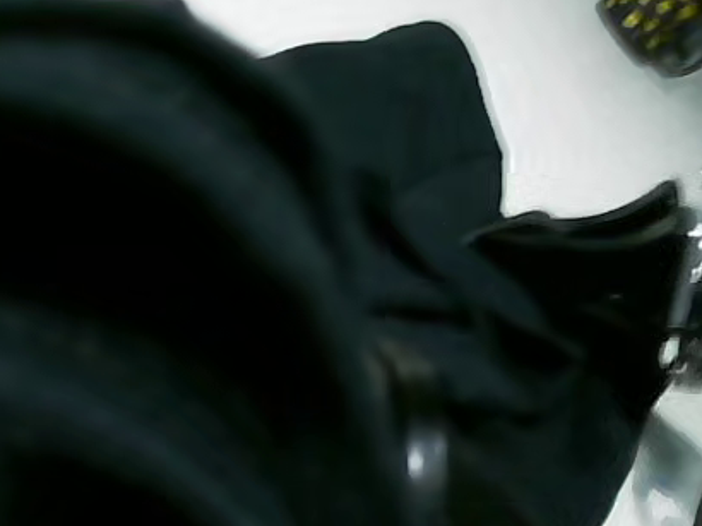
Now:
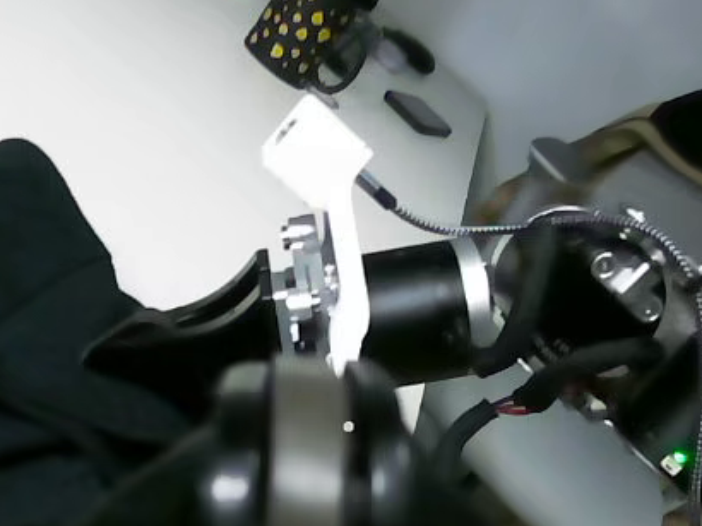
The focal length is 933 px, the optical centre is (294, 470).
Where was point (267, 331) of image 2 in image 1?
[668, 265]
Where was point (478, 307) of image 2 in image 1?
out of view
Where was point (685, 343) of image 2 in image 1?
out of view
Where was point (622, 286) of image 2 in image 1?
out of view
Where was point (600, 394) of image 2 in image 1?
out of view
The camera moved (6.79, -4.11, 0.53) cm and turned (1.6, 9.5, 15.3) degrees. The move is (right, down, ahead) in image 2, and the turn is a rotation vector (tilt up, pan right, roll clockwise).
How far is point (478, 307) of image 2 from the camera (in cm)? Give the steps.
Match in image 1: out of view, so can't triangulate
Estimated depth ≈ 34.6 cm
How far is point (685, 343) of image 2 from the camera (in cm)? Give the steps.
Match in image 1: out of view, so can't triangulate
Estimated depth ≈ 34.4 cm
